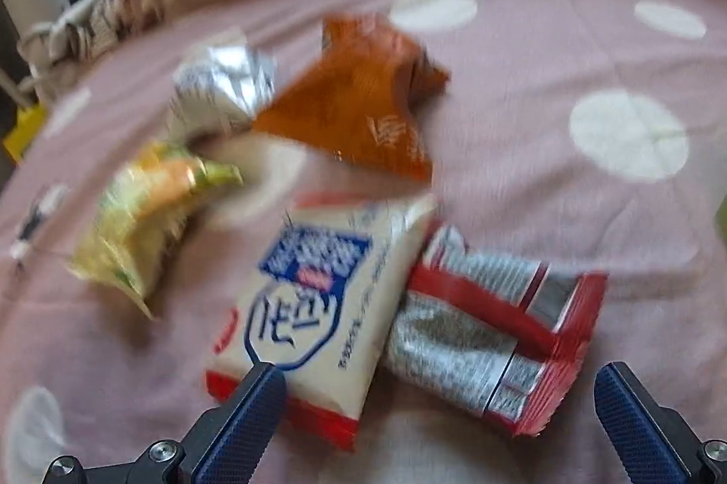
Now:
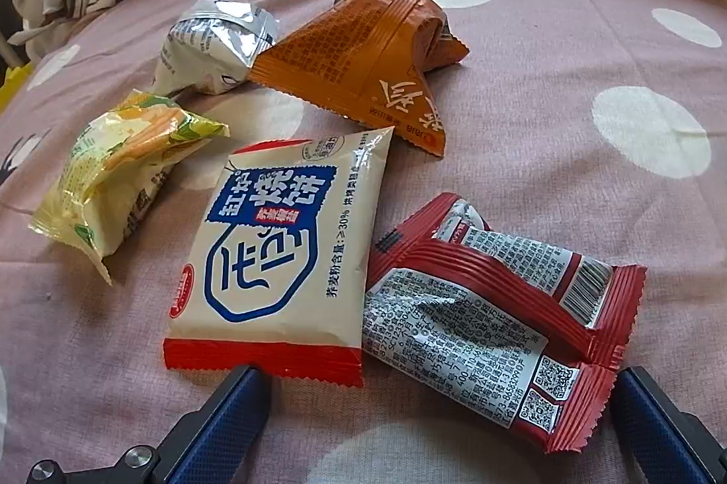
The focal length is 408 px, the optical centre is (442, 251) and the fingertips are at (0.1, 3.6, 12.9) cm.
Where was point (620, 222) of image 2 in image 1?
[592, 229]
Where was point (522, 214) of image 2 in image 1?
[501, 230]
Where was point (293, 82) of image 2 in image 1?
[291, 129]
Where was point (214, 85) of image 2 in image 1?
[223, 129]
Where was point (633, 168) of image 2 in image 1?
[606, 175]
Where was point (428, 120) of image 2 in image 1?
[414, 152]
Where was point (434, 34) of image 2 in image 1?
[413, 73]
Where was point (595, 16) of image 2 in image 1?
[576, 20]
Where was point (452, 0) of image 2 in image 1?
[436, 21]
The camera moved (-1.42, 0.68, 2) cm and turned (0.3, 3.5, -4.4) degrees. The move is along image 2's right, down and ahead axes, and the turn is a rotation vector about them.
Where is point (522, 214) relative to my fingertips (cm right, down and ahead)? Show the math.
In image 1: (501, 230)
Lens distortion: small
Without the rotation = (501, 230) rotated by (-0.3, -3.5, 4.4) degrees = (477, 236)
Disparity in x = 477 − 522 = -45 px
Pixels from centre = 477 − 442 = 35 px
Depth = (focal length × move right − pixels from centre × move ahead) / disparity = (408 × (-1.42) − 35 × 2) / (-45) = (-579.36 − 70) / (-45) = -649.36 / (-45) = 14.4 cm
Right of the camera = (x − centre x) × depth / focal length = (522 − 442) × 14.4 / 408 = 2.8 cm
Down from the camera = (y − centre y) × depth / focal length = (214 − 251) × 14.4 / 408 = -1.3 cm
From the fingertips = (right, down, depth) − fingertips = (2.8, -1.3, 14.4) − (0.1, 3.6, 12.9) = (2.7, -4.9, 1.5) cm
If I closed now, would that point be between the fingertips? no
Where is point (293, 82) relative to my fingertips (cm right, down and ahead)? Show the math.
In image 1: (291, 129)
Lens distortion: too large to triangulate
Depth ≈ 13.5 cm
Right of the camera ≈ -5.5 cm
Down from the camera ≈ -6.3 cm
From the fingertips = (right, down, depth) − fingertips = (-5.5, -6.3, 13.5) − (0.1, 3.6, 12.9) = (-5.6, -9.9, 0.6) cm
If I closed now, would that point be between the fingertips? no
